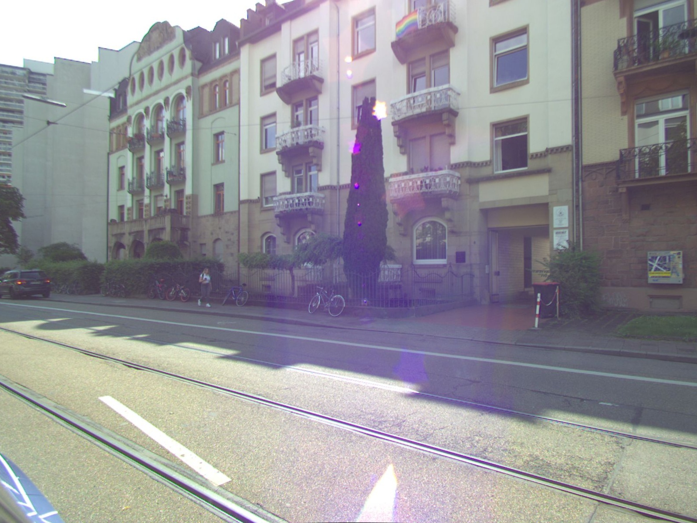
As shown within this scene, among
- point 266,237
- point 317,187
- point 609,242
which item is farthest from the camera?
point 266,237

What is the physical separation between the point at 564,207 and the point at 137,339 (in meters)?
14.3

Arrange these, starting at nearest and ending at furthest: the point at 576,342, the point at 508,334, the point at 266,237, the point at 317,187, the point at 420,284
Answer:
the point at 576,342, the point at 508,334, the point at 420,284, the point at 317,187, the point at 266,237

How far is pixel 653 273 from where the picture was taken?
1385cm

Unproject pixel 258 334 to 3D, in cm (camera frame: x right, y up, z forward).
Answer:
(-222, -176, 1079)

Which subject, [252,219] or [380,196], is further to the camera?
[252,219]

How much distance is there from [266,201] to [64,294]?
1596 centimetres

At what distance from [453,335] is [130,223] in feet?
98.2

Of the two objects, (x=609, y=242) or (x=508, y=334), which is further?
(x=609, y=242)

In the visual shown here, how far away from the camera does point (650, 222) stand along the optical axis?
46.6ft

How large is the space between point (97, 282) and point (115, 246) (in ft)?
22.8

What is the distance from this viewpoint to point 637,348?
330 inches

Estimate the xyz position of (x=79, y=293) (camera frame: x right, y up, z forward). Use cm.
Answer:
(-1756, -205, 2881)

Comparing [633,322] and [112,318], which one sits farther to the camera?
[112,318]

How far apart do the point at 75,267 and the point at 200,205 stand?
8972 millimetres

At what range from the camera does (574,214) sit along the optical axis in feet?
51.1

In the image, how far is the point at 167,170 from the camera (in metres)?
32.9

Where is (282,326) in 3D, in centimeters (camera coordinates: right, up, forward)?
(-199, -190, 1312)

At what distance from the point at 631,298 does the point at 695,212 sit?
3209 mm

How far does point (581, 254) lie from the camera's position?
45.3 ft

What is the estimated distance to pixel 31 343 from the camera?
9327mm

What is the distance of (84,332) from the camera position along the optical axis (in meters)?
11.2

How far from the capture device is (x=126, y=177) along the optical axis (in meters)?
38.6
